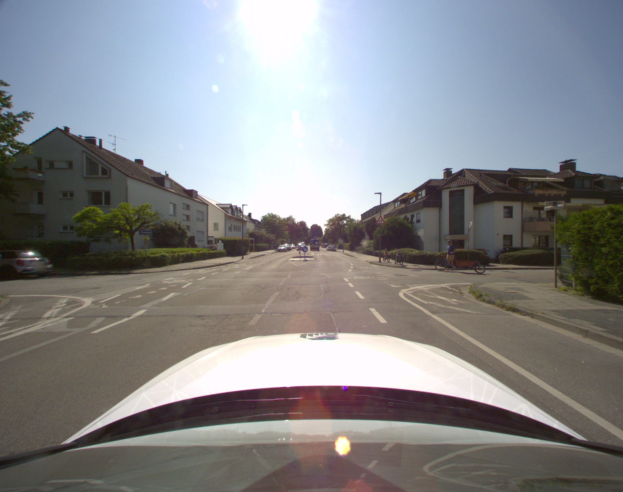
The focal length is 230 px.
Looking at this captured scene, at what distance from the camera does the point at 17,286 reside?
9.74m

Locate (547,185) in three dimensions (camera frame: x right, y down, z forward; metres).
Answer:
(24.99, -6.35, 25.18)

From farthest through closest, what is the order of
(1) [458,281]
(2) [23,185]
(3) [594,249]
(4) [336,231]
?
(4) [336,231] → (2) [23,185] → (1) [458,281] → (3) [594,249]

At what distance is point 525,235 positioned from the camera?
75.7 feet

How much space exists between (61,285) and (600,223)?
18588mm

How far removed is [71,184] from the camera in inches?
804

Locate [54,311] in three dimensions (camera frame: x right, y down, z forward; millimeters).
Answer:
(-6188, 1577, 5527)

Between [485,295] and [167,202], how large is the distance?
29831 millimetres

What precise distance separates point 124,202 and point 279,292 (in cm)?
2108

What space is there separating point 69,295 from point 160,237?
18097 millimetres

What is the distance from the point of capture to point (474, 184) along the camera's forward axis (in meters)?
24.3

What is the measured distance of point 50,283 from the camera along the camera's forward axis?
10.3m

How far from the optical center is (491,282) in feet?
28.3

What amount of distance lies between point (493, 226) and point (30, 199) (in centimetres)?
4260

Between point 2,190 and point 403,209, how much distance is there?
3945cm

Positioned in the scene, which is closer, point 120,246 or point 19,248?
point 19,248

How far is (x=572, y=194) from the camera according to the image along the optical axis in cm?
2348

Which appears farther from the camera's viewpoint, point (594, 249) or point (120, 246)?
point (120, 246)

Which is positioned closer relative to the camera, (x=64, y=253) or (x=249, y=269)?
(x=249, y=269)

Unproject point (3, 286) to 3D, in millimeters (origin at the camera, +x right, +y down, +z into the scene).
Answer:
(-13158, 1727, 9810)

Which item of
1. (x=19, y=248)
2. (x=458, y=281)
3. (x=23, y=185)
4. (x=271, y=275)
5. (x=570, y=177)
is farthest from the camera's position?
(x=570, y=177)

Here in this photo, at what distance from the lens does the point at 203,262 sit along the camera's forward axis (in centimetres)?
1880

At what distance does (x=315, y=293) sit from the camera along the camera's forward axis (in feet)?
23.7
